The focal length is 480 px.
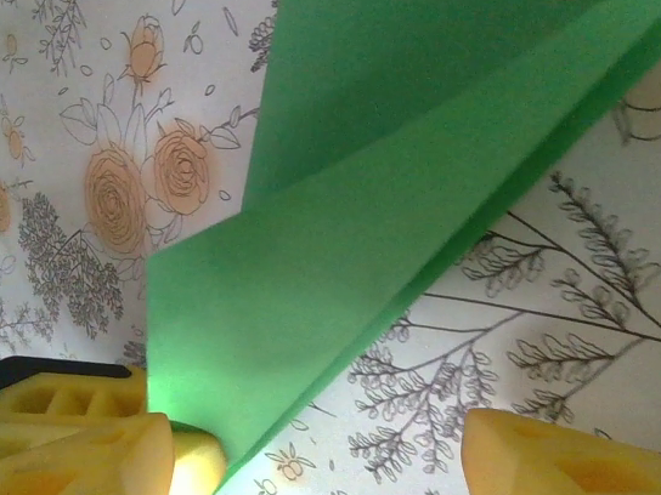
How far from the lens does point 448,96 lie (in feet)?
0.314

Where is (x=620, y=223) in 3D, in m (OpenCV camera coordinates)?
(0.051, -0.004, 0.085)

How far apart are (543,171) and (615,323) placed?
0.031m

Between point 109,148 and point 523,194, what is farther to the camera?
point 109,148

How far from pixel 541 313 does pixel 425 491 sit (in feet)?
0.185

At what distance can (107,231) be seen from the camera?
177 mm

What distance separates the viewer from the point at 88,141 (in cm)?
17.4

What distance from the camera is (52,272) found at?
21.0cm

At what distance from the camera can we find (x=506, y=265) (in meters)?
0.097

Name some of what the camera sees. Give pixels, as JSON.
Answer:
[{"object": "paper", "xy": [382, 231]}]

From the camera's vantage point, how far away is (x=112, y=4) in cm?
15.1

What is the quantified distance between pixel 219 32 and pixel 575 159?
9.5 cm

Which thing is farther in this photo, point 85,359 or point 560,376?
point 85,359

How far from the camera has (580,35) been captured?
77mm

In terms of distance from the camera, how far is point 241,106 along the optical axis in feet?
0.421

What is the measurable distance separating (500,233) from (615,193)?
2.1 centimetres

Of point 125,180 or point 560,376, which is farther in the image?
point 125,180

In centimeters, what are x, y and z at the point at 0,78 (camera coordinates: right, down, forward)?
(-14.6, -7.5, 20.3)
